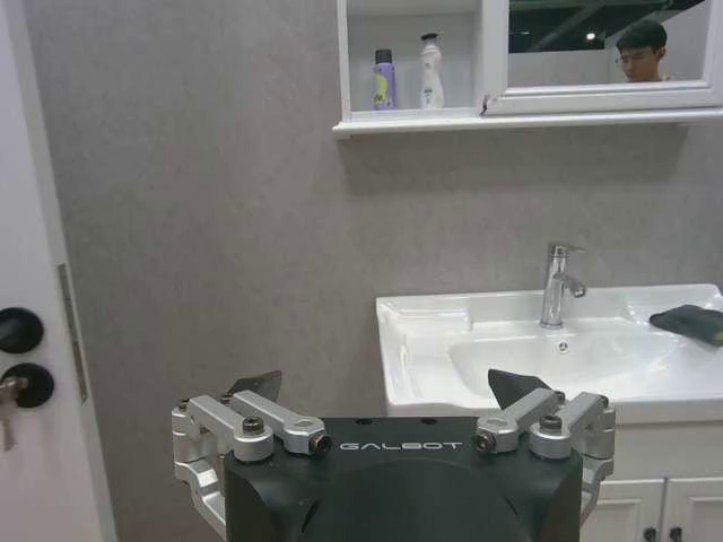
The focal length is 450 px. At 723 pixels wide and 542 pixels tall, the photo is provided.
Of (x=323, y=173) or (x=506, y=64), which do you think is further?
(x=323, y=173)

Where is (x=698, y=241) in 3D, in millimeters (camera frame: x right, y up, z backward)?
(793, 86, -1042)

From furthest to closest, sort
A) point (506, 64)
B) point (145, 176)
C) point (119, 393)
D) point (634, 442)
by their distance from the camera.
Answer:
1. point (119, 393)
2. point (145, 176)
3. point (506, 64)
4. point (634, 442)

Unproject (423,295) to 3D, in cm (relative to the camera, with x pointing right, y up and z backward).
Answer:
(14.1, -4.3, -106.1)

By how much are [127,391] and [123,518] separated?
319mm

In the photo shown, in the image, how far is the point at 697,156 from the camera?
1001 mm

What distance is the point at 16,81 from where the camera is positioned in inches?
17.39

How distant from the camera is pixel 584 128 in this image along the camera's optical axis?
38.13 inches

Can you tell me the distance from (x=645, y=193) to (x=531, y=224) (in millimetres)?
271

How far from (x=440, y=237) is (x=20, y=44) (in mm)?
801

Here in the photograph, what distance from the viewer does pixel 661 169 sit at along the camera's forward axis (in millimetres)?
1006

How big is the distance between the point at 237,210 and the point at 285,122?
0.737ft

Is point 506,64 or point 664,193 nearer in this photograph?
point 506,64

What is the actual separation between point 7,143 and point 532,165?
0.936 m

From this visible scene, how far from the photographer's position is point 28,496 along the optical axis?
52.0 cm

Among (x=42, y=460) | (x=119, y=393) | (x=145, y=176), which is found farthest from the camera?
(x=119, y=393)

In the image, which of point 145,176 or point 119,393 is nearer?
point 145,176

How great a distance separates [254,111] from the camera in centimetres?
97.2

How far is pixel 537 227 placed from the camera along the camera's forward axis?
1.031m

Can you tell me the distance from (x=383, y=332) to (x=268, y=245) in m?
0.339

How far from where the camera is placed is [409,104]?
3.185ft

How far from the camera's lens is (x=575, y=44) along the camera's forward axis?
885mm

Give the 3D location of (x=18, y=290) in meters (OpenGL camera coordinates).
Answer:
(-0.375, -0.014, -0.477)
